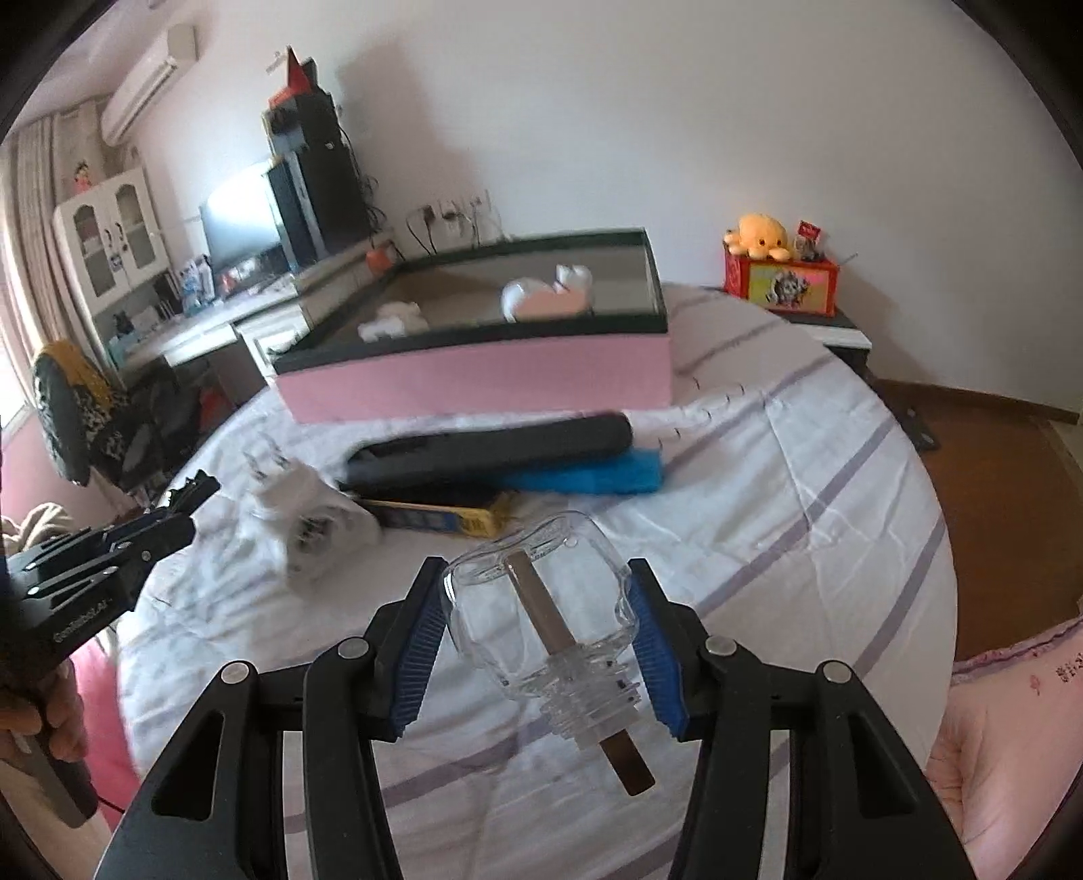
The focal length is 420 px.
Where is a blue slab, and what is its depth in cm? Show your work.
Position in the image: (596, 478)
Edges: (507, 474), (662, 471)
Size in the image = √((662 − 507)² + (474 − 471)²) = 155 px
Actual size ≈ 6.8 cm
Distance from the camera = focal length × actual size / size in the image = 420 × 6.8 / 155 = 18.4 cm
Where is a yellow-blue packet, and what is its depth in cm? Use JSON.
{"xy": [440, 518], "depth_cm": 18.2}
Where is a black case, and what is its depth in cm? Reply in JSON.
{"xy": [488, 447], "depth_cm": 18.4}
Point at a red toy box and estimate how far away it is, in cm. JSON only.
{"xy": [782, 278], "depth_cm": 91.0}
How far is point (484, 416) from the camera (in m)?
0.252
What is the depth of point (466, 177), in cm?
108.3
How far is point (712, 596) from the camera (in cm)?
13.5
